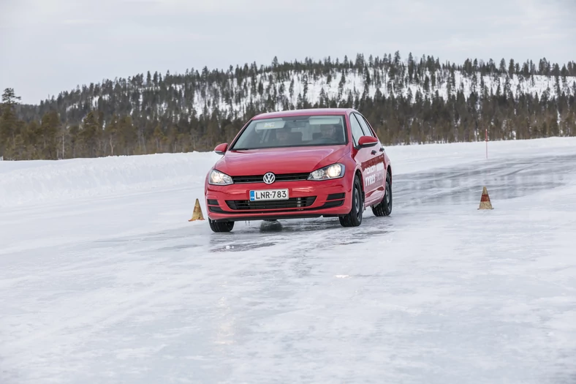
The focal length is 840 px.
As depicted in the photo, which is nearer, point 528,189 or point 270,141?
point 270,141

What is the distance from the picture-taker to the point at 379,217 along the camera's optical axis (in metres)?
13.0

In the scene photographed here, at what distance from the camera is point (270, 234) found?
1095 centimetres

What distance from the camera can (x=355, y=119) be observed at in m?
13.1

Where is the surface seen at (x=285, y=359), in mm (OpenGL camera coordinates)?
(-14, -887, -4445)

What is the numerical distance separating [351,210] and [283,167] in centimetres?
108

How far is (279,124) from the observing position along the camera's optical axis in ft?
40.2

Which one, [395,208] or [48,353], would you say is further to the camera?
[395,208]

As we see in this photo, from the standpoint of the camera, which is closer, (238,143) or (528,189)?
(238,143)

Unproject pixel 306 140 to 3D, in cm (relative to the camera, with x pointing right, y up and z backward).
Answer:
(27, 74, -1198)

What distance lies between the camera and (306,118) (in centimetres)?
1237

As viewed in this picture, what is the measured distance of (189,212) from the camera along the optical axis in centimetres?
1518

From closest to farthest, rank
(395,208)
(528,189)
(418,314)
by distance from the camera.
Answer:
1. (418,314)
2. (395,208)
3. (528,189)

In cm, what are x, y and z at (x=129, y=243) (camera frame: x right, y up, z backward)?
(-199, -64, -1048)

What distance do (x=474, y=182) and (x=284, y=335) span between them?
1682 centimetres

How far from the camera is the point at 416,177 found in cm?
2500

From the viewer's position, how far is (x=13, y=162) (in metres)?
48.2

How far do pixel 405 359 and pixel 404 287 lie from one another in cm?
221

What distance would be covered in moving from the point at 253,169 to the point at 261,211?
0.56 meters

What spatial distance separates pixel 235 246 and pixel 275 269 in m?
2.04

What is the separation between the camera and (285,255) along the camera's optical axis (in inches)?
340

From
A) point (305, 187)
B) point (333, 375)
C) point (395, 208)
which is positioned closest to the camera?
point (333, 375)

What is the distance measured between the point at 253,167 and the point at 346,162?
1.24 meters
